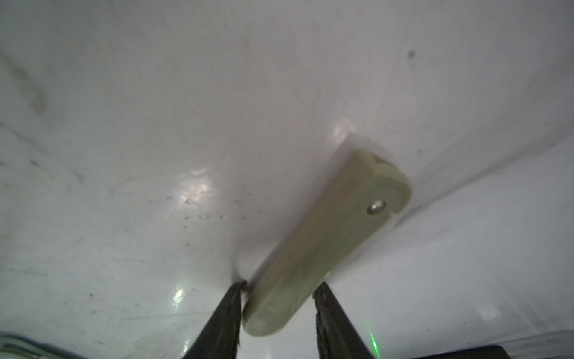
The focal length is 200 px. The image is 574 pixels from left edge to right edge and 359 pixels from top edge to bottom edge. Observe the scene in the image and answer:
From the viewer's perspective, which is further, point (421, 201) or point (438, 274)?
point (438, 274)

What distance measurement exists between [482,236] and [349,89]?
8.4 cm

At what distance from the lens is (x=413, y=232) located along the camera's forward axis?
0.076 meters

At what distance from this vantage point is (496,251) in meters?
0.086

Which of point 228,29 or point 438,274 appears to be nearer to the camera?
point 228,29

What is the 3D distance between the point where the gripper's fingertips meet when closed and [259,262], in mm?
25

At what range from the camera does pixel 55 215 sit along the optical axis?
0.062 metres

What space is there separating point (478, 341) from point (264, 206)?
0.213m

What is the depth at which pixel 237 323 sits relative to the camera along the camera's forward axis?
73mm

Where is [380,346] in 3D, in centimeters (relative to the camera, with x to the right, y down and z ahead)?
(7.4, 11.4, 14.7)

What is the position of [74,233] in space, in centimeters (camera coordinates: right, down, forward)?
(-6.9, 1.7, 6.7)

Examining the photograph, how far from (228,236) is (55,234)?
5.7cm

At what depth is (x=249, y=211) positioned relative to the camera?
0.216 feet

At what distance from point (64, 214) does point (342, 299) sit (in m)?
0.117

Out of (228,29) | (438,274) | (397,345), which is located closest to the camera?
(228,29)

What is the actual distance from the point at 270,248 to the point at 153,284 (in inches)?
2.13

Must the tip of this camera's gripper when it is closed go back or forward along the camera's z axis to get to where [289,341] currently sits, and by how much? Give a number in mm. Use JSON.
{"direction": "forward", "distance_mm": 37}

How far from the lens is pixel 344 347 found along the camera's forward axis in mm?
61

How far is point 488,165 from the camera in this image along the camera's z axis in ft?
0.199

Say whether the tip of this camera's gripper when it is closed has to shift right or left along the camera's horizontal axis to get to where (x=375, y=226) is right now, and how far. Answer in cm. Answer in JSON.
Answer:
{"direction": "right", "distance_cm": 2.9}

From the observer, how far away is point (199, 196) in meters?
0.061

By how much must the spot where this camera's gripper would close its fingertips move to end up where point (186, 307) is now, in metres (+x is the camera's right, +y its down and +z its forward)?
(-0.047, 0.008, 0.004)

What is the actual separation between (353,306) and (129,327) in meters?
0.121

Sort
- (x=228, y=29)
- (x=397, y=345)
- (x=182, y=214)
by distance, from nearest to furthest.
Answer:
1. (x=228, y=29)
2. (x=182, y=214)
3. (x=397, y=345)

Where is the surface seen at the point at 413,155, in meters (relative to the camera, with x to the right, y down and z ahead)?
(0.038, -0.006, 0.057)

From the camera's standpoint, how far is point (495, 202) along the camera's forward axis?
70mm

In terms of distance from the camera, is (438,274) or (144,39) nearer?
(144,39)
